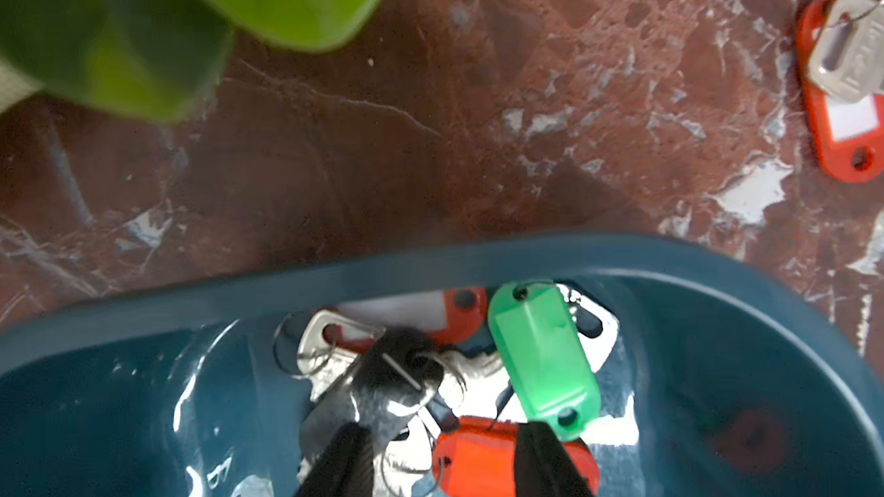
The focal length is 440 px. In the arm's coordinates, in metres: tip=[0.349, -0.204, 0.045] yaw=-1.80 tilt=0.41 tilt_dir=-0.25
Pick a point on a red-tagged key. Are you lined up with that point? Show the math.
Red-tagged key: at (473, 455)
Spot straight below the gripper: (442, 384)
Offset right in the picture ≈ 0.009 m
Offset up in the picture ≈ -0.020 m
Picture right, in the arm's axes = (cos(yaw), sin(yaw)) = (cos(-1.80), sin(-1.80)) = (-0.227, -0.974)
Picture up, in the arm's axes = (-sin(yaw), cos(yaw)) = (0.974, -0.227)
Move = offset right × picture right + offset up × picture up = 0.009 × (-0.227, -0.974) + (-0.020) × (0.974, -0.227) = (-0.022, -0.004) m
New position = tip + move = (0.349, -0.204) + (-0.022, -0.004) = (0.327, -0.208) m
Distance to move = √((-0.022)² + (-0.004)²) = 0.022 m
Lined up (within 0.02 m)? 0.022 ≥ 0.02, so no
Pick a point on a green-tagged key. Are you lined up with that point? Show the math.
Green-tagged key: at (530, 319)
Spot straight below the gripper: (442, 384)
Offset right in the picture ≈ 0.023 m
Offset up in the picture ≈ 0.019 m
Picture right, in the arm's axes = (cos(yaw), sin(yaw)) = (cos(-1.80), sin(-1.80)) = (-0.227, -0.974)
Picture up, in the arm's axes = (-sin(yaw), cos(yaw)) = (0.974, -0.227)
Move = offset right × picture right + offset up × picture up = 0.023 × (-0.227, -0.974) + 0.019 × (0.974, -0.227) = (0.013, -0.027) m
New position = tip + move = (0.349, -0.204) + (0.013, -0.027) = (0.362, -0.231) m
Distance to move = √(0.013² + (-0.027)²) = 0.030 m
Lined up (within 0.02 m)? 0.030 ≥ 0.02, so no
